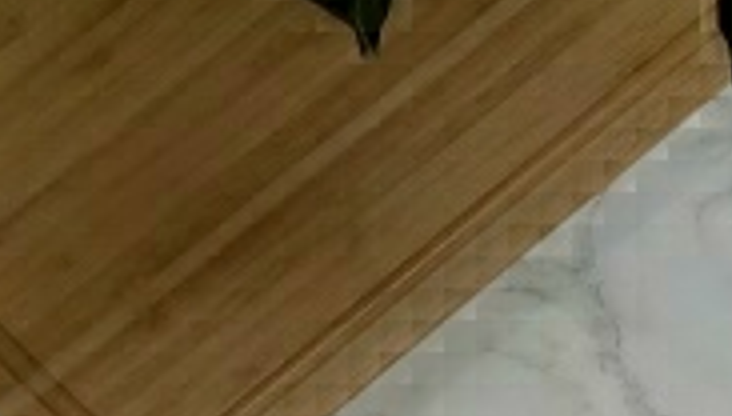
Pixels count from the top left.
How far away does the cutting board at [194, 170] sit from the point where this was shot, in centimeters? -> 44.3 centimeters
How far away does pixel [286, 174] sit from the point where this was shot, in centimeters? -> 44.3 centimeters
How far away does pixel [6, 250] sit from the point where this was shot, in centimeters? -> 43.7 centimeters
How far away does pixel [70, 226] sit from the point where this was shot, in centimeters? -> 43.9 centimeters
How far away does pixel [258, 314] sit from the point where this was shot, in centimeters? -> 43.5 centimeters
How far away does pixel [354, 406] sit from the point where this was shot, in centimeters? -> 44.6 centimeters
